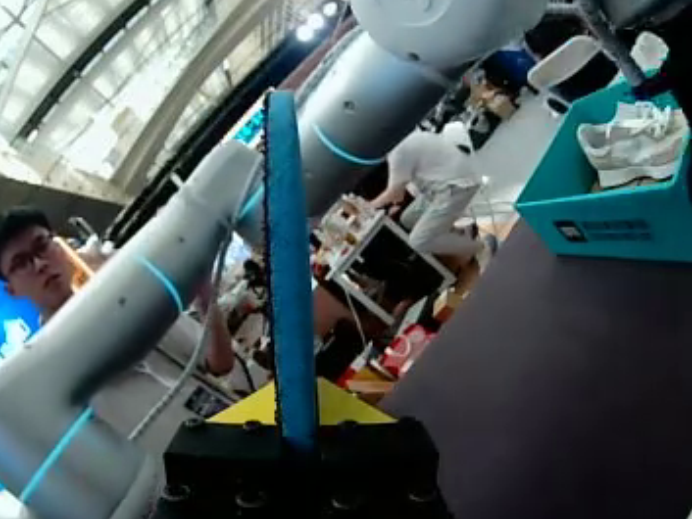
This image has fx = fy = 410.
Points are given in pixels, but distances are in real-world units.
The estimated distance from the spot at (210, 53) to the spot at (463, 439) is 705 cm.
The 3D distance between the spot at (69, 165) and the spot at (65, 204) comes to 73 cm.
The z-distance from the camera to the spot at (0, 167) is 385 cm.
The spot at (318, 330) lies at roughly 266 cm from the camera.
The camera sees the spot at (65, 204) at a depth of 538 cm.
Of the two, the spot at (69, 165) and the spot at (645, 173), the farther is the spot at (69, 165).
